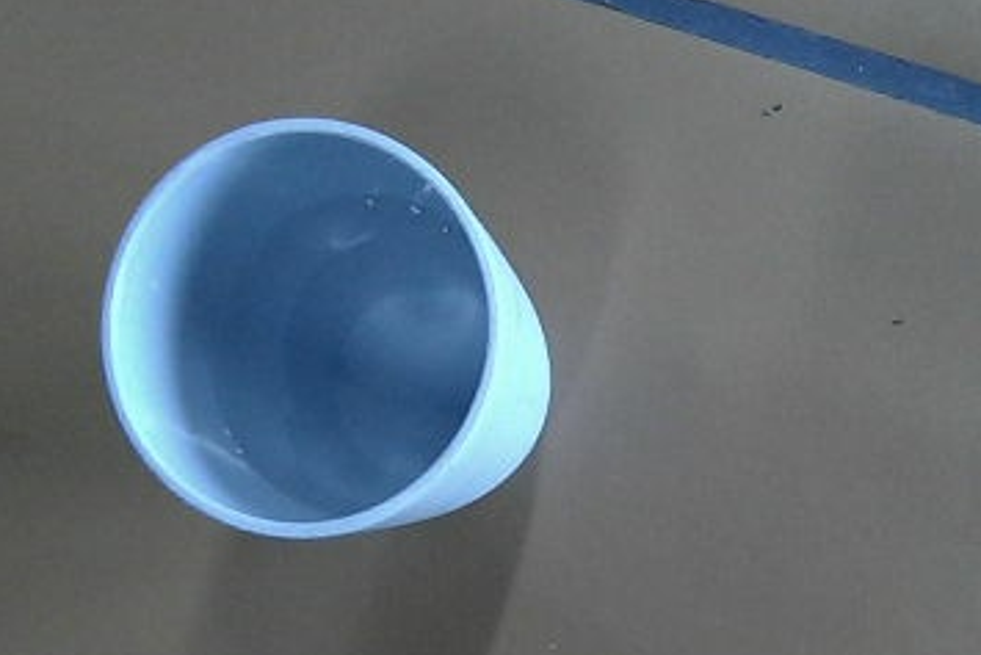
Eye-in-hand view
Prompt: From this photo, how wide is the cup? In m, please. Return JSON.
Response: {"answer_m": 0.079}

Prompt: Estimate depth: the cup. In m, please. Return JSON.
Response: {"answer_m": 0.325}

